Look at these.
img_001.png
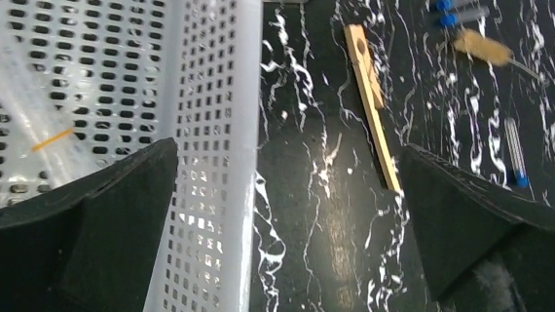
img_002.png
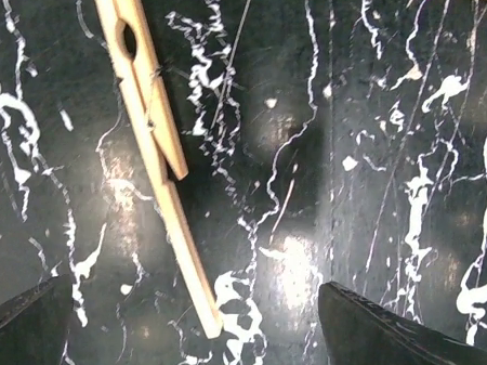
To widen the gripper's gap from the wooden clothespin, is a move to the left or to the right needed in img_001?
left
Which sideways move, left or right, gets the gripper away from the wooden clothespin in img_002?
right
